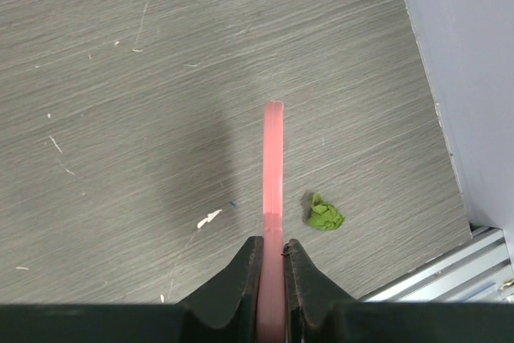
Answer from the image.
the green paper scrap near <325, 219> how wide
3 centimetres

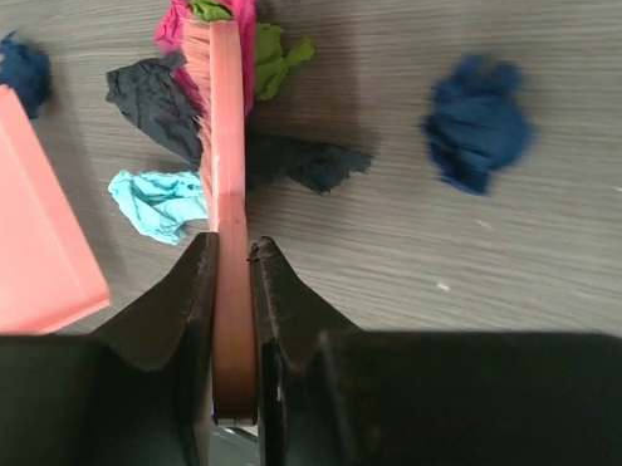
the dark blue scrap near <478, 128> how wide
3 centimetres

